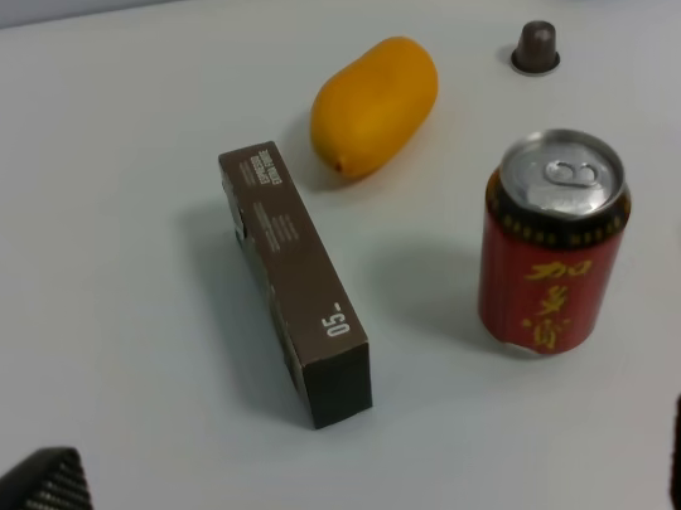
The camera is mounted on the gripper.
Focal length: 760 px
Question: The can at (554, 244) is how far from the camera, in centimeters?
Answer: 33.6 cm

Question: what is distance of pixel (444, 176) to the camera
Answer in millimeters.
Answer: 507 mm

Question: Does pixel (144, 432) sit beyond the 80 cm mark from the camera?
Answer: No

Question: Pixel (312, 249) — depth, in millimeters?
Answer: 391 mm

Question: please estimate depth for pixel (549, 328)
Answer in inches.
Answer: 15.2 in

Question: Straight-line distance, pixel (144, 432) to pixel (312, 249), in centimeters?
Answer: 13.1 cm

